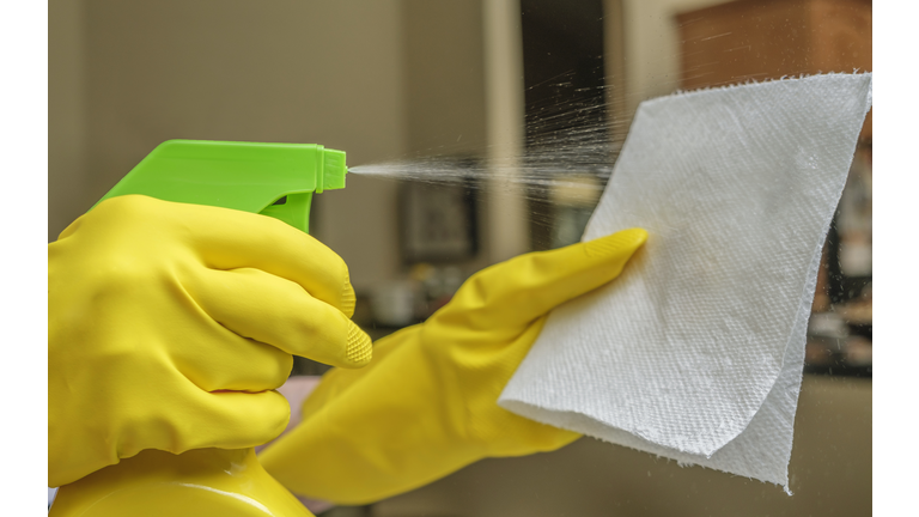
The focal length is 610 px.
Give the true size of the green bottle nozzle along its longest axis. No need to be exact.
Probably 4 inches.

gripper aperture needed for the green bottle nozzle? No need to be exact.
I'd estimate 1 inch.

What's the yellow rubber glove @ [439, 383]'s width? No need to be exact.
Close to 4 inches.

